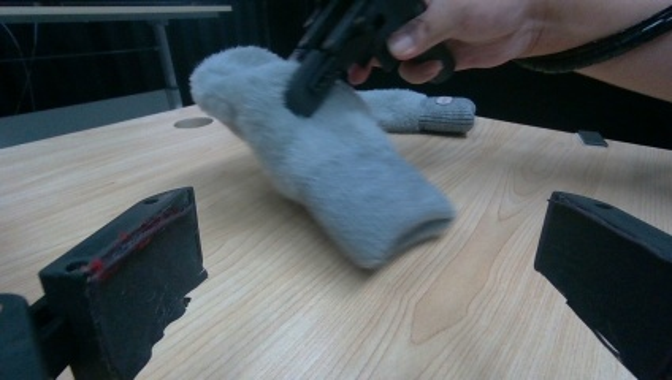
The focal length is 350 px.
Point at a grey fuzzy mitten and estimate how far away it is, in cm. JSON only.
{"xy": [335, 167], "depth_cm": 20.1}
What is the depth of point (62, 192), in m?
0.288
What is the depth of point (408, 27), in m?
0.205
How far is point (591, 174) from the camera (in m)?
0.303
